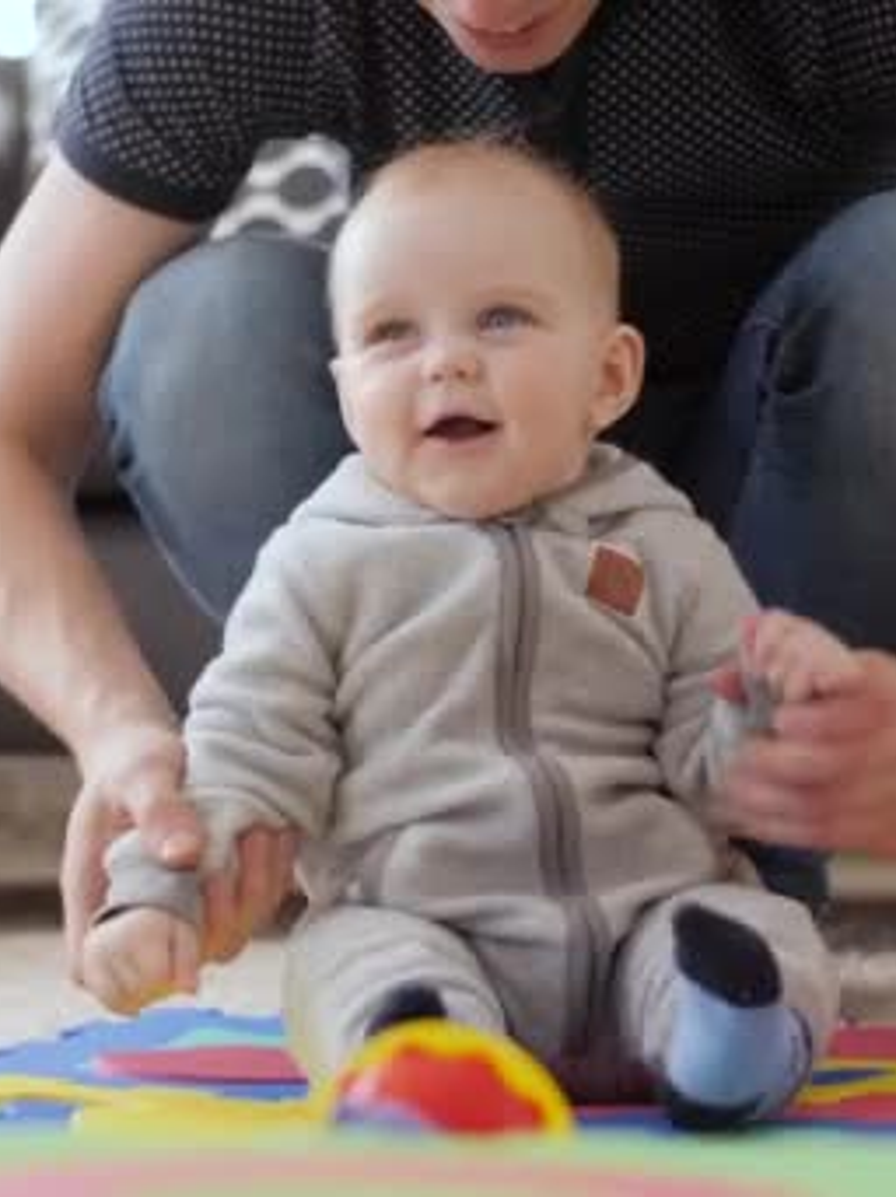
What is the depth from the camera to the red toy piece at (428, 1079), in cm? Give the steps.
Edge pixels: (314, 1104), (573, 1117)
Real size across the view ~ 9.0 cm
Apparent size = sqrt((573 - 314)**2 + (1117 - 1104)**2) = 259 px
Focal length ~ 4890 px
Depth = focal length * real size / apparent size = 4890 * 9.0 / 259 = 169.9 cm
